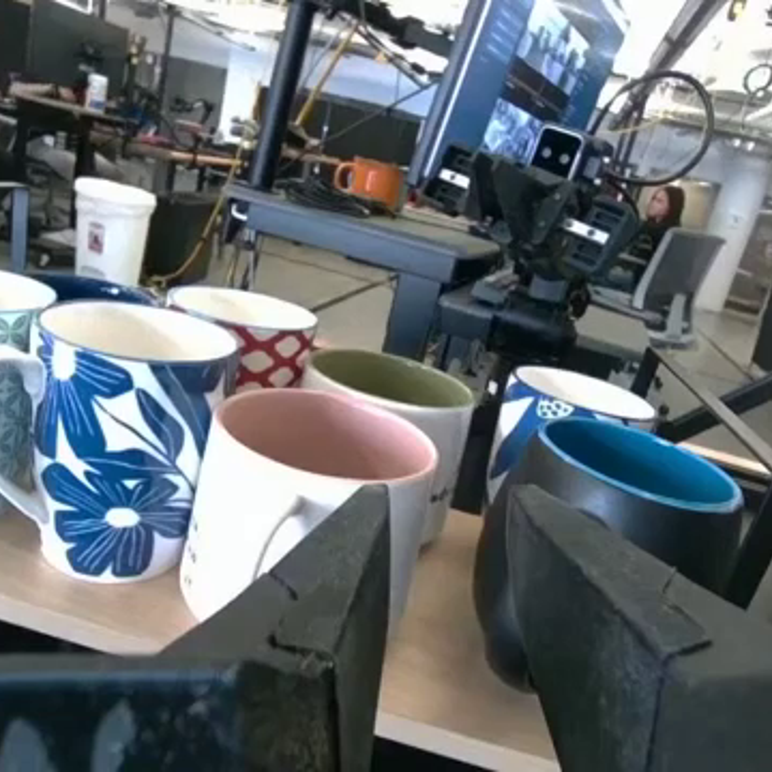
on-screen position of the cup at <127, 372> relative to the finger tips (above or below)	Above.
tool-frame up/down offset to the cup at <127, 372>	Down 1.0 in.
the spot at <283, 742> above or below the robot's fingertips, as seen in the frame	Below.
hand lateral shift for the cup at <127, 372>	Left 4.2 in.
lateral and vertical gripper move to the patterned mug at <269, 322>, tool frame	Left 2.9 in, then down 1.4 in.
